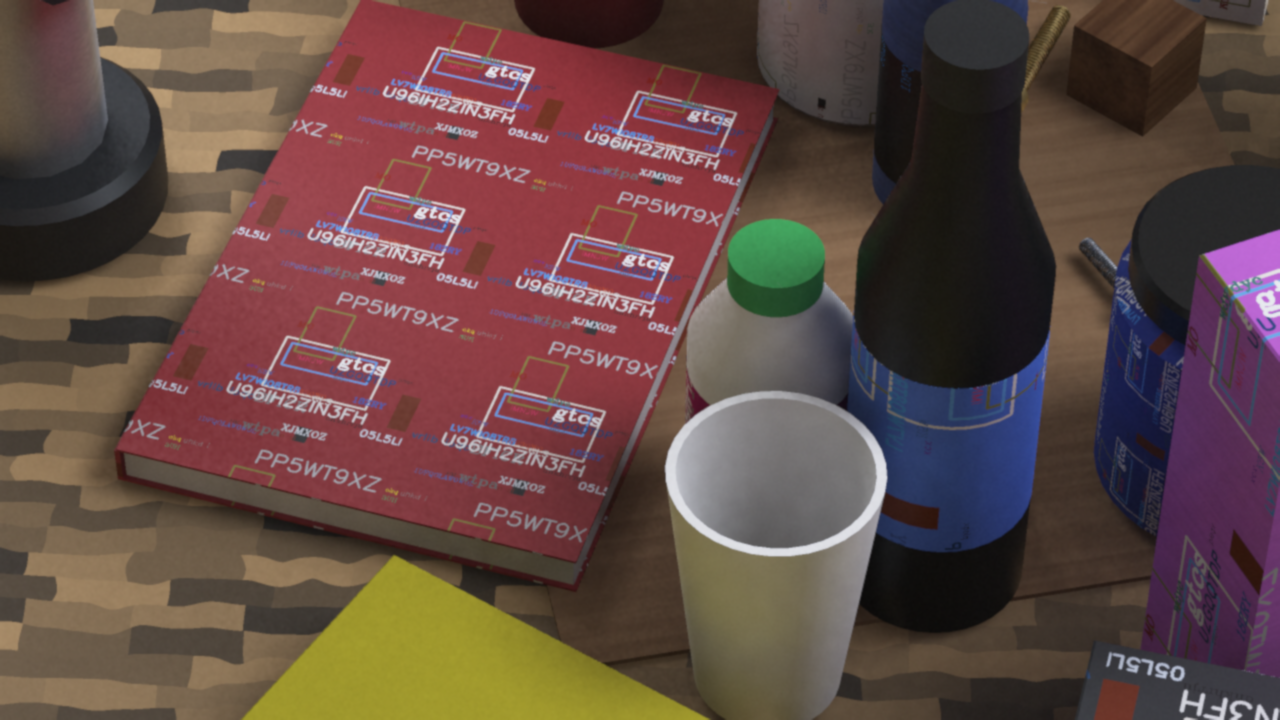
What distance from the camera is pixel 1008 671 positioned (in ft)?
4.237

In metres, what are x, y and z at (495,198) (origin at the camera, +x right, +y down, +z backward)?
(-0.050, -0.056, -1.413)

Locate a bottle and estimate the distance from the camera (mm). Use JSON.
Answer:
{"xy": [955, 335], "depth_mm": 1199}

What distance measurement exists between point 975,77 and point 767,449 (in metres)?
0.163

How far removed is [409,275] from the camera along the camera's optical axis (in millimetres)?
1387

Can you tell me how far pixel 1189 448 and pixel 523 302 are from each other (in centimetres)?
27.4

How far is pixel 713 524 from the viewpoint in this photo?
4.146 feet

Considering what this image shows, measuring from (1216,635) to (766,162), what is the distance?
0.302 metres

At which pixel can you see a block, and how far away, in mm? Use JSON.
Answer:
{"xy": [1136, 60], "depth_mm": 1437}

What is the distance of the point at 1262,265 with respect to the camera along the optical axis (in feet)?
3.772

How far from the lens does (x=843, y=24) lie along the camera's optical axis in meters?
1.421

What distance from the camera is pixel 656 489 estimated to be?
1.341m

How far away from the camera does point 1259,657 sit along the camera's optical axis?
1.207 m

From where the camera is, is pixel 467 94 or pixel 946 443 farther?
pixel 467 94

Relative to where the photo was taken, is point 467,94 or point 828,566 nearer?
point 828,566

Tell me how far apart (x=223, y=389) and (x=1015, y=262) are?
297 millimetres

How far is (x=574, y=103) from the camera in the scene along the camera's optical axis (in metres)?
1.447

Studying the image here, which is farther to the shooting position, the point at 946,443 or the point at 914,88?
the point at 914,88

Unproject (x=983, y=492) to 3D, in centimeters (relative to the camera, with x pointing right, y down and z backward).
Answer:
(10.6, 4.1, -125.3)
